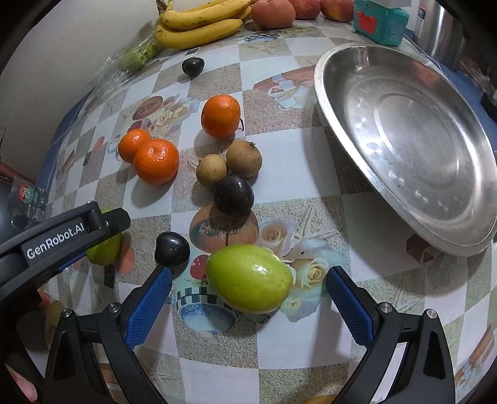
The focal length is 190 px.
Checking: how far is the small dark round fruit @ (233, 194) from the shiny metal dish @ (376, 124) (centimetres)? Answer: 14 cm.
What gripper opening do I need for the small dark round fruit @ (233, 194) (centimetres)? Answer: 3 cm.
